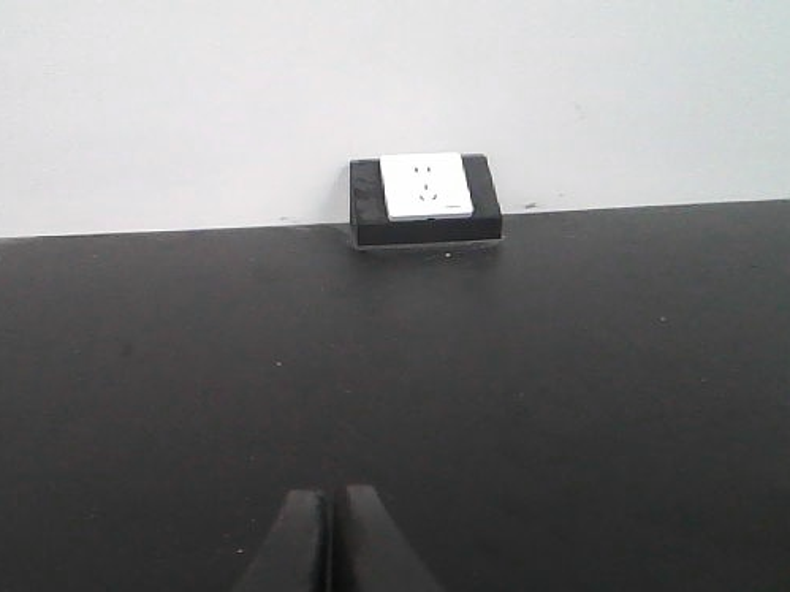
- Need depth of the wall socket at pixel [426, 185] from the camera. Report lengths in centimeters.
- Roughly 81.0 centimeters.
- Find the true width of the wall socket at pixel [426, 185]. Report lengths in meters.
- I'd estimate 0.088 meters.
